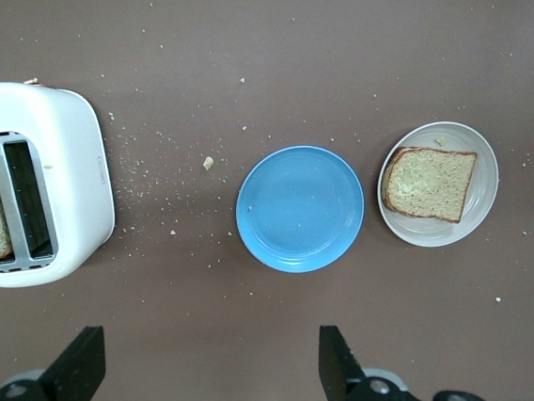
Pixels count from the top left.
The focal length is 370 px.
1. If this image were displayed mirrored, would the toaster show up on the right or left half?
Right
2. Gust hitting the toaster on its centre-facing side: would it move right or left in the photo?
Left
